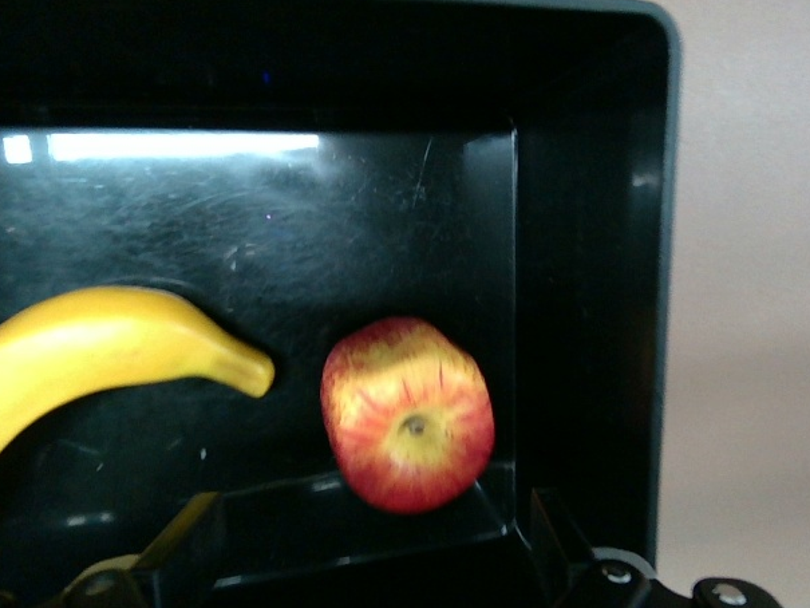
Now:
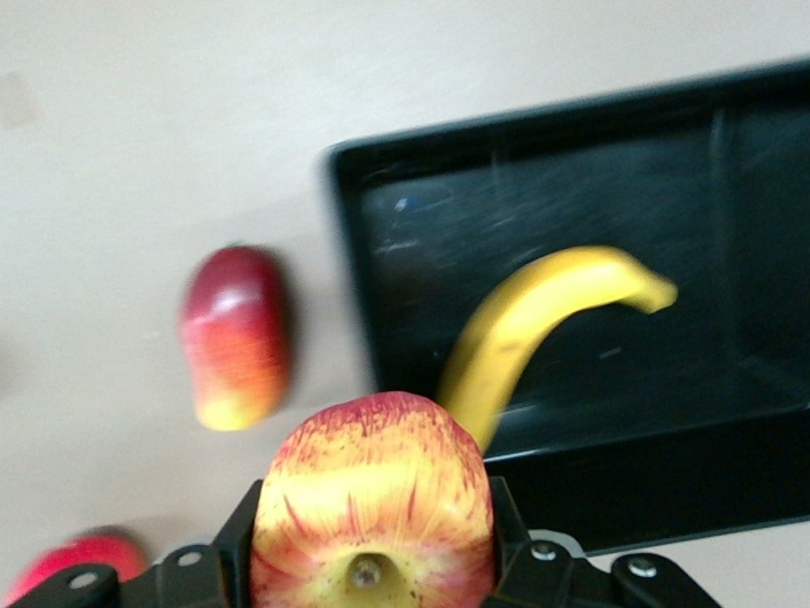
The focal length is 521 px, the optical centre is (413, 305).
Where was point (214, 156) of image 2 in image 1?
out of view
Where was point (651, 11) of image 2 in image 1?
out of view
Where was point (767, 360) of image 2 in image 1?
hidden
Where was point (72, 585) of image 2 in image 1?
on the gripper
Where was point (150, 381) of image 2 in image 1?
out of view
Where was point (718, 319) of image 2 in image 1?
hidden
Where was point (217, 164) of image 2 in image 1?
out of view
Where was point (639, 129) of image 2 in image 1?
[250, 121]
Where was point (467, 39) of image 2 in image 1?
out of view
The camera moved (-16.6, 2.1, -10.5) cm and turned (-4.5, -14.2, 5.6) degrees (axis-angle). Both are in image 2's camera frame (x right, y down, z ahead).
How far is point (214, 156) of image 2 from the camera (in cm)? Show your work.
In image 1: out of view, so can't triangulate
Estimated depth ≈ 33.2 cm
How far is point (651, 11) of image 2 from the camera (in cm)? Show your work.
In image 1: out of view, so can't triangulate
Estimated depth ≈ 31.4 cm
